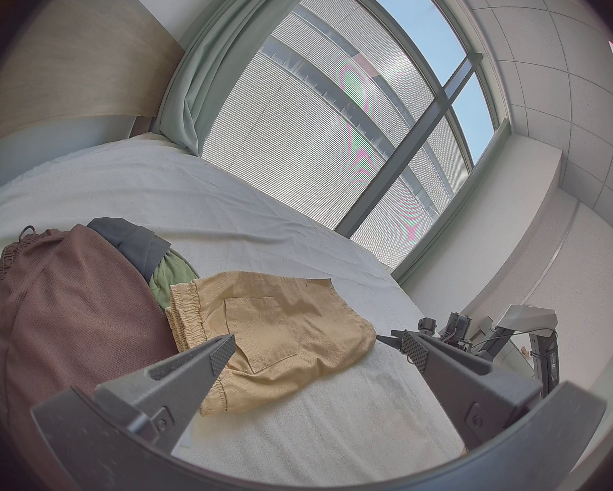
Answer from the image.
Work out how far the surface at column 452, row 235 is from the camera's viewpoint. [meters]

Estimated at 1.702 m.

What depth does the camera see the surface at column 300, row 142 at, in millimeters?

1085 mm or so.

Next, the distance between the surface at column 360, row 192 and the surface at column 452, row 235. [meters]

Around 1.301 m.

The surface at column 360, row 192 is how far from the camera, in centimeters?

Around 148.0 cm.

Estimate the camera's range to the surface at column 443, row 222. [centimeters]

Around 170.1 cm.

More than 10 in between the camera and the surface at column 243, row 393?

no

